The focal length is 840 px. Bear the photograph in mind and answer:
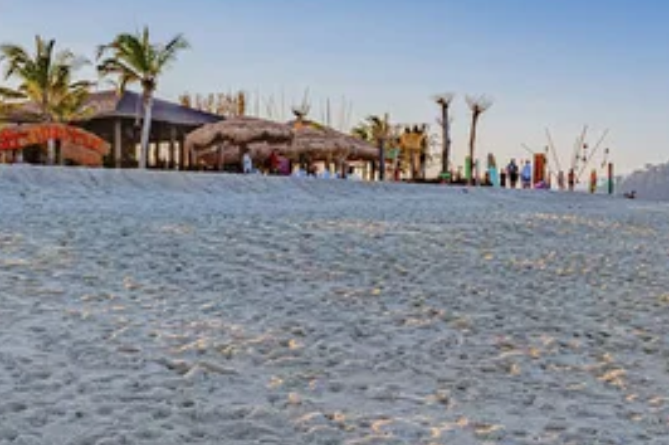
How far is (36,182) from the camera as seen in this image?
19.2 meters

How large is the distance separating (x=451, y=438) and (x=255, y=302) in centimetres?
390

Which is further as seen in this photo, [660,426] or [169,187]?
[169,187]

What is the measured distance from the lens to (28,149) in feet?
105

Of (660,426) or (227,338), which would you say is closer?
(660,426)

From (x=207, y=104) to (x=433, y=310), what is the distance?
149 feet

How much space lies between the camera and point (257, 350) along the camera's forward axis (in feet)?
22.6

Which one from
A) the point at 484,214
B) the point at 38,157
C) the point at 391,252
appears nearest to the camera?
the point at 391,252

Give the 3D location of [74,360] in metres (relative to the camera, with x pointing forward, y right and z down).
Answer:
(6.21, -1.98, 1.05)

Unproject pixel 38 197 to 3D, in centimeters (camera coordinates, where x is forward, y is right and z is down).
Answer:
(1757, -629, -53)

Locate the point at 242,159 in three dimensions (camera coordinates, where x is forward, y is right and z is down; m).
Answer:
(33.66, -3.71, -2.46)

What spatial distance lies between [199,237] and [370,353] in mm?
6512

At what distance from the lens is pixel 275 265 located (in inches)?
434

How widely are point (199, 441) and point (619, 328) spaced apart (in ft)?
17.6

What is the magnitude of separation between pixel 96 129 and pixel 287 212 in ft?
68.2

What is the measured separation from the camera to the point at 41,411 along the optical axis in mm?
5059

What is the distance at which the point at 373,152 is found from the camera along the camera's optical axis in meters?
35.3

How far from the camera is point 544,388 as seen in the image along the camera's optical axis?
21.3 feet

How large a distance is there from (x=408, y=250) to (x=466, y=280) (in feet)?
7.76

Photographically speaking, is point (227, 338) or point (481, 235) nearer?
point (227, 338)

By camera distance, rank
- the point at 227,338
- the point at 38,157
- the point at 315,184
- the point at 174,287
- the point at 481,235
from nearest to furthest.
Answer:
1. the point at 227,338
2. the point at 174,287
3. the point at 481,235
4. the point at 315,184
5. the point at 38,157

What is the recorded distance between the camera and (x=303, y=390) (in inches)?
234

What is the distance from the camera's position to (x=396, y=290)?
9826mm
